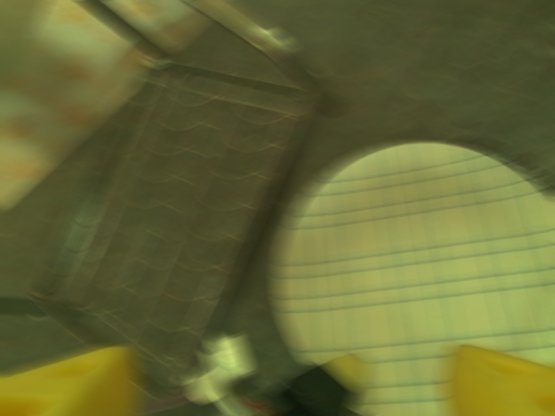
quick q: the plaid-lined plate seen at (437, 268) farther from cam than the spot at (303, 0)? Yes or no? No
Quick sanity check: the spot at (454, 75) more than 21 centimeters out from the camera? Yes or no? Yes
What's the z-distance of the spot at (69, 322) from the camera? Approx. 60.9 centimeters
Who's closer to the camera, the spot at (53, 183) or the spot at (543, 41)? The spot at (543, 41)
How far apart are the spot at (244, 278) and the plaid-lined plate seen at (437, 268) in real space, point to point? Approx. 20.7 centimeters
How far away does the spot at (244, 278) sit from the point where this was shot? Approx. 51.7 centimeters
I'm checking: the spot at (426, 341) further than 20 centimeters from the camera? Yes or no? Yes
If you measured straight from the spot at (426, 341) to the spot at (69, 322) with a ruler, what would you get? Approx. 45.1 centimeters
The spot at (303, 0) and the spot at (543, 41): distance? Approx. 31.0 centimeters
